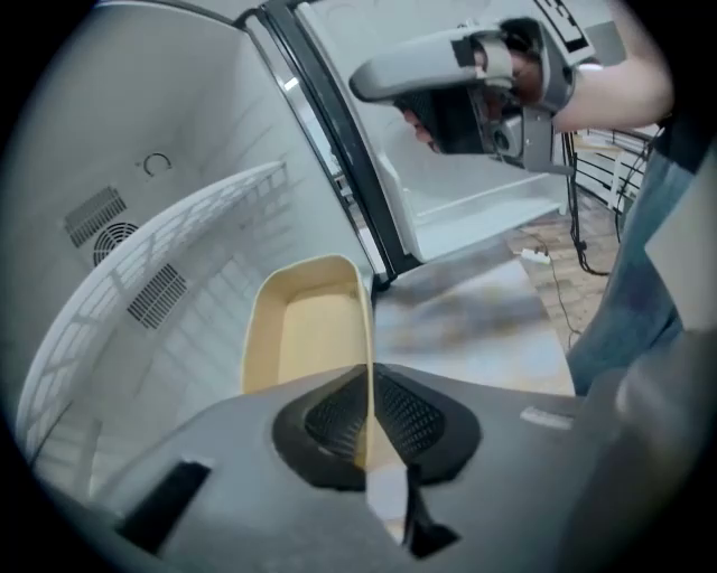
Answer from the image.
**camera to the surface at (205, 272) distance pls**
Approximately 21.2cm

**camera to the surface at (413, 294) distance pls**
Approximately 29.5cm

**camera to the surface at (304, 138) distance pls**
Approximately 16.2cm

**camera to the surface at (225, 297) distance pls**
Approximately 24.2cm

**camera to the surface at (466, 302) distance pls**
Approximately 23.8cm

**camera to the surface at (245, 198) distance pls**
Approximately 22.0cm

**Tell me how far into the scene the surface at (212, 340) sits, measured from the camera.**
Approximately 20.6cm

